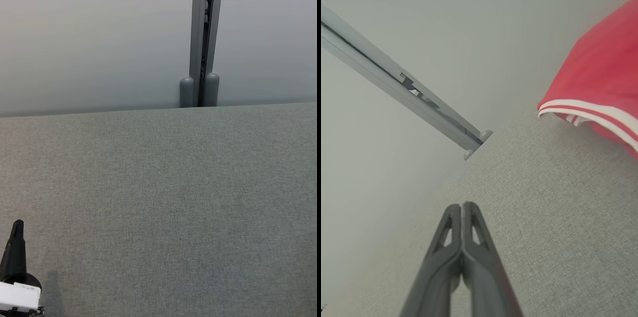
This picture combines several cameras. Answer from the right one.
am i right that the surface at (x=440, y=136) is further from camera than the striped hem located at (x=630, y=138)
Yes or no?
Yes.
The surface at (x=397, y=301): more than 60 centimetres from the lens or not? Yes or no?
No.
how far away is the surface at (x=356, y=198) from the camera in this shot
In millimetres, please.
Close to 796 millimetres.
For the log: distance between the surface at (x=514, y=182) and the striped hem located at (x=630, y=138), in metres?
Around 0.150 metres.
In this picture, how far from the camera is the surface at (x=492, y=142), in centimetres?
The surface at (x=492, y=142) sits about 43.0 centimetres away.
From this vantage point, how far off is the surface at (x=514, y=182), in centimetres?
It's 31.1 centimetres away.
